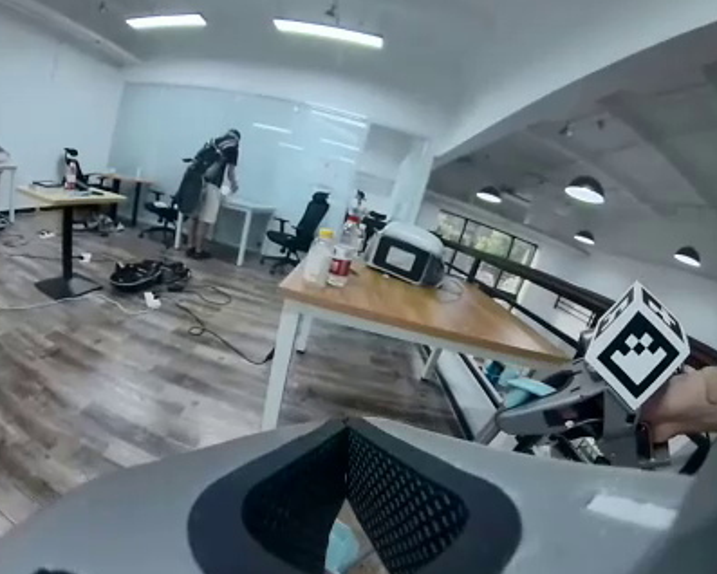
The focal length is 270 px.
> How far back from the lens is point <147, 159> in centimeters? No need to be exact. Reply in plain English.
359 cm, roughly.
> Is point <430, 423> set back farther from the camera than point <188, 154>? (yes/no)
No.
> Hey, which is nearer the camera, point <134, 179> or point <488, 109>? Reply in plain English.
The closer one is point <488, 109>.
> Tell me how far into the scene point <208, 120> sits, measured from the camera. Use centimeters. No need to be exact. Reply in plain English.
That's 353 cm.
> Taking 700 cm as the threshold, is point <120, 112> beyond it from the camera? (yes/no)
No.
